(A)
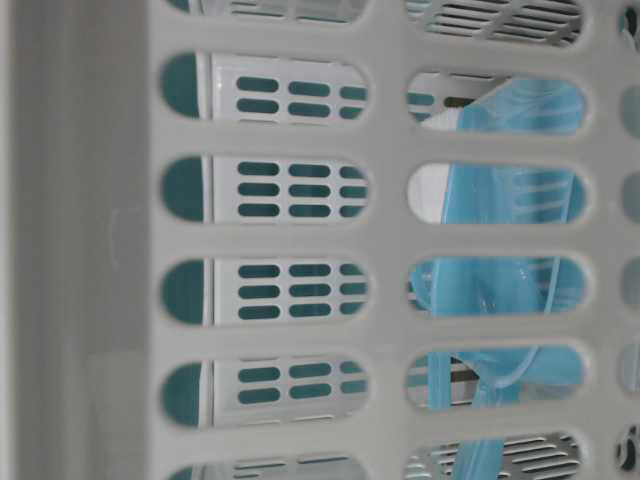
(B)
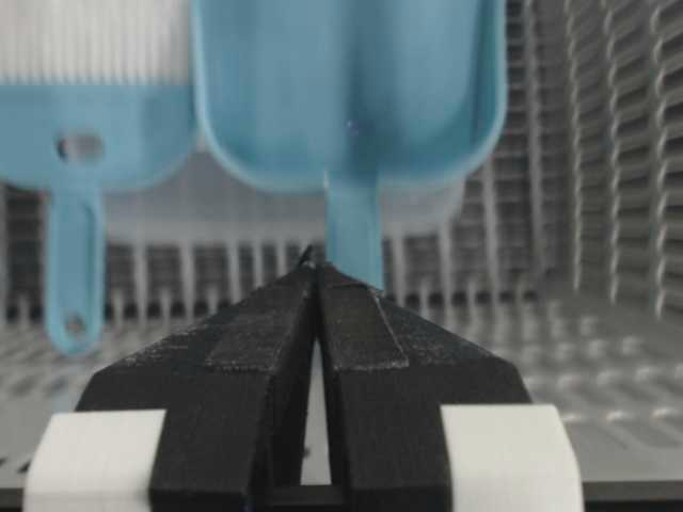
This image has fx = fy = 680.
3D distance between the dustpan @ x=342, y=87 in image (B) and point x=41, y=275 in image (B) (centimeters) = 21.9
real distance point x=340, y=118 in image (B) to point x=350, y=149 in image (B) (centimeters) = 1.7
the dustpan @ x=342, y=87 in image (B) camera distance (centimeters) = 34.4
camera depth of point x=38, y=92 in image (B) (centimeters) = 35.2
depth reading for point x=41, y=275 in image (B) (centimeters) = 41.4
